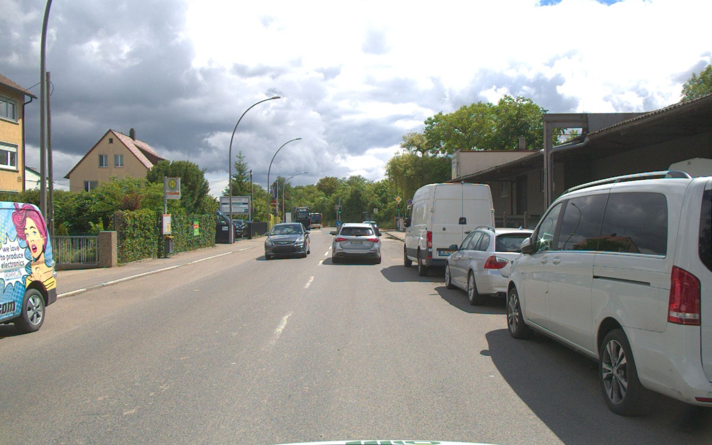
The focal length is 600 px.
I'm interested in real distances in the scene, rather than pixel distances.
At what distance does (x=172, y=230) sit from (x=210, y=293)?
1614 cm

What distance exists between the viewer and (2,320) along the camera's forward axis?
8.03m

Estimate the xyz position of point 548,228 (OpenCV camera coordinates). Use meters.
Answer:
(2.29, 0.12, 7.34)

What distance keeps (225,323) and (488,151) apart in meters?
56.5

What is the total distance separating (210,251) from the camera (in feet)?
105

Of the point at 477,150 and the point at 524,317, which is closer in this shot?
the point at 524,317

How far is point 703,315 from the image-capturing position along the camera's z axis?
4014 mm

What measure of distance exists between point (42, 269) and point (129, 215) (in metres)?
14.5

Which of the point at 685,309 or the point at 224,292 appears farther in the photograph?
the point at 224,292

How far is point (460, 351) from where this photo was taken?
7177 mm

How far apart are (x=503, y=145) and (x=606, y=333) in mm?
66236

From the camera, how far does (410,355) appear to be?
6.97 m

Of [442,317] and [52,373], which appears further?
[442,317]

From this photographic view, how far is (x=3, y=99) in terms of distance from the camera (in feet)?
116

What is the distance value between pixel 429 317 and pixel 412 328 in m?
1.10

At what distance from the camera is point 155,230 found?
25745 millimetres

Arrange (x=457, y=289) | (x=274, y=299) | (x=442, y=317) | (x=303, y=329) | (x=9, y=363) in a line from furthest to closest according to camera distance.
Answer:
(x=457, y=289), (x=274, y=299), (x=442, y=317), (x=303, y=329), (x=9, y=363)

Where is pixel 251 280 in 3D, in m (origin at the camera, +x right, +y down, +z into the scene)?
(-2.82, 1.50, 15.25)

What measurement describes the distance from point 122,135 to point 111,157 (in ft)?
12.8

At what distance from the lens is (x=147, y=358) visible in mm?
6623

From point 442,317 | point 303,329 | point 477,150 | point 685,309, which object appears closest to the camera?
point 685,309

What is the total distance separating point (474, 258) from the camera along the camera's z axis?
11.4 m

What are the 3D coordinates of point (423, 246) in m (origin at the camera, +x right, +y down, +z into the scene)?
(1.75, 0.75, 16.97)
